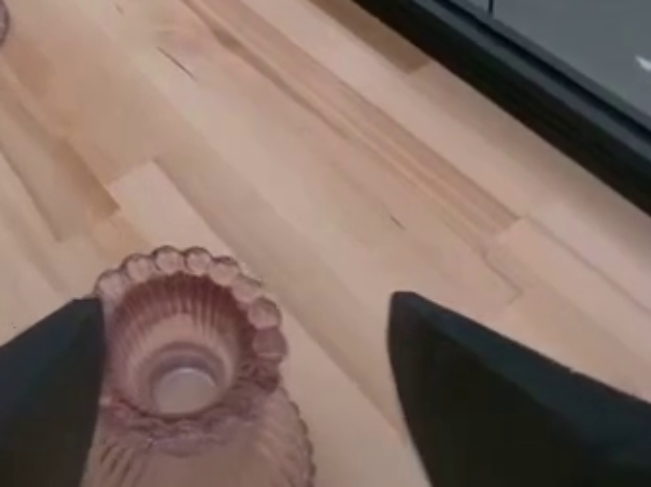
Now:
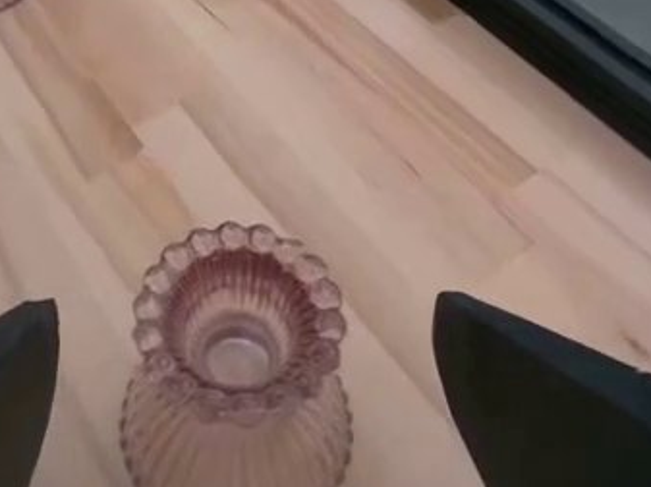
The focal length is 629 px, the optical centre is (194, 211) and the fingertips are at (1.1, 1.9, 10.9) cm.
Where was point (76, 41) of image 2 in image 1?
[45, 99]
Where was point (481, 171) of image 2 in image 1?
[463, 219]
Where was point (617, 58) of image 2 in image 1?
[584, 99]
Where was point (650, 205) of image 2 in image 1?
[634, 248]
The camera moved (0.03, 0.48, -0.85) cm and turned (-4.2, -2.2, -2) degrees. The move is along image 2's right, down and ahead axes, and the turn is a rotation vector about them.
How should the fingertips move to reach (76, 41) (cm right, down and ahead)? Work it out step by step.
In image 1: (45, 99)
Lens distortion: small
Without the rotation = (45, 99) rotated by (4.2, 2.2, 2) degrees = (73, 47)
Disparity in y = 47 − 41 = 6 px, too small to triangulate
Depth by eye ≈ 28.0 cm
Right of the camera = (x − centre x) × depth / focal length = (76 − 194) × 28.0 / 629 = -5.3 cm
Down from the camera = (y − centre y) × depth / focal length = (41 − 211) × 28.0 / 629 = -7.6 cm
From the fingertips = (right, down, depth) − fingertips = (-5.3, -7.6, 28.0) − (1.1, 1.9, 10.9) = (-6.4, -9.5, 17.1) cm
Is that point where the fingertips would close? no
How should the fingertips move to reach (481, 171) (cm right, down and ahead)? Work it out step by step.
In image 1: (463, 219)
Lens distortion: small
Without the rotation = (463, 219) rotated by (4.2, 2.2, 2) degrees = (493, 183)
Disparity in x = 493 − 481 = 12 px
Pixels from centre = 493 − 194 = 299 px
Depth = (focal length × move right − pixels from centre × move ahead) / disparity = (629 × 0.03 − 299 × (-0.85)) / 12 = (18.87 − (-254.15)) / 12 = 273.02 / 12 = 22.8 cm
Right of the camera = (x − centre x) × depth / focal length = (481 − 194) × 22.8 / 629 = 10.4 cm
Down from the camera = (y − centre y) × depth / focal length = (171 − 211) × 22.8 / 629 = -1.4 cm
From the fingertips = (right, down, depth) − fingertips = (10.4, -1.4, 22.8) − (1.1, 1.9, 10.9) = (9.3, -3.3, 11.9) cm
Is that point where the fingertips would close? no
